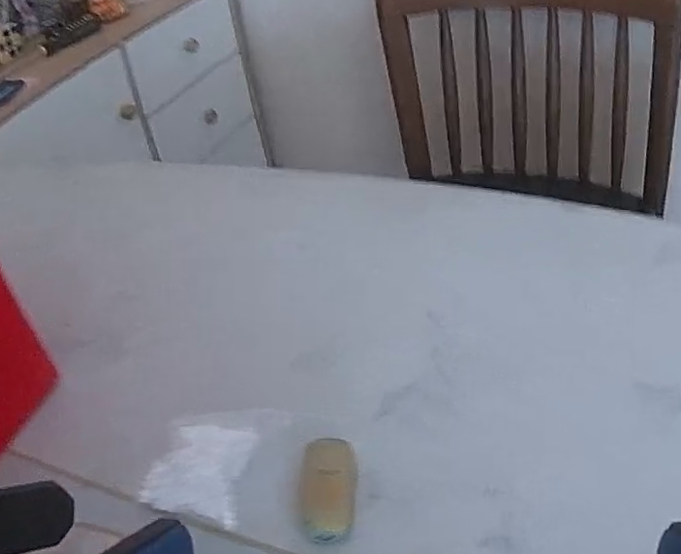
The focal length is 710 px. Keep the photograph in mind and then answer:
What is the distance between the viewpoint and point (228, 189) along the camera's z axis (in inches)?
22.57

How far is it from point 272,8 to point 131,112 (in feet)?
1.15

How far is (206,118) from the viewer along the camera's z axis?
1232 mm

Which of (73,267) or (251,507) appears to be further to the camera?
(73,267)

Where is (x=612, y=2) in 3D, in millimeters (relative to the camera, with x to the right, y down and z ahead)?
(362, -390, 899)

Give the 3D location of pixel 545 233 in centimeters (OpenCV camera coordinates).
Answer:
(13.0, -2.9, 44.8)

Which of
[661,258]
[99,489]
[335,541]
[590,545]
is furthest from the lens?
[661,258]

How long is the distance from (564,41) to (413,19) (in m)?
0.23

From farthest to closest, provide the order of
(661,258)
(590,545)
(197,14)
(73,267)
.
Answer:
(197,14) → (73,267) → (661,258) → (590,545)

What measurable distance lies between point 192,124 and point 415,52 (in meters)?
0.39

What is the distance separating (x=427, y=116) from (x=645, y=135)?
0.35 metres

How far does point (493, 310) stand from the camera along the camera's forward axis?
0.40m

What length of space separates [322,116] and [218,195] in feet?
2.66

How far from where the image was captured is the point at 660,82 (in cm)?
92.3

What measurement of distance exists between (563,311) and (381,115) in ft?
3.14

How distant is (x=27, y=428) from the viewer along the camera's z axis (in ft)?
1.30

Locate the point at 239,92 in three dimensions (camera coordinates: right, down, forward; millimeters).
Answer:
(-191, -344, 1311)

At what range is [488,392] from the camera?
35.1 cm

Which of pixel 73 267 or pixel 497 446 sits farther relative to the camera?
pixel 73 267

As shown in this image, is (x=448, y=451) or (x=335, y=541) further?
(x=448, y=451)

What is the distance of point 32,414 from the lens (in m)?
0.41

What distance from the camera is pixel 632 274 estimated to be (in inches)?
15.76

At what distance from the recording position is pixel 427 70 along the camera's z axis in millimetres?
1103
